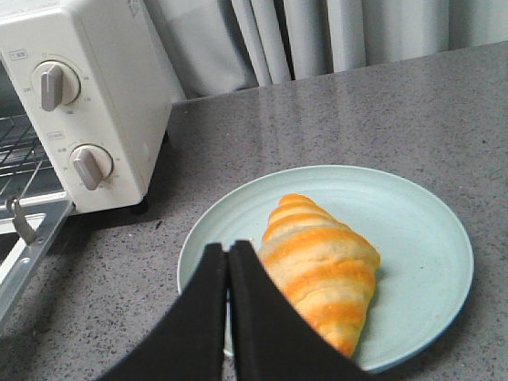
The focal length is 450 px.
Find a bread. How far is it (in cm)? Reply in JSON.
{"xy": [322, 264], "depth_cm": 27.3}
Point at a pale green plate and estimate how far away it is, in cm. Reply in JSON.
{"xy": [425, 273], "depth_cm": 30.0}
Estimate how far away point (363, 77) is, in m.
0.604
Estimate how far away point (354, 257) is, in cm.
27.9
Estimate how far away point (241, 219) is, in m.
0.390
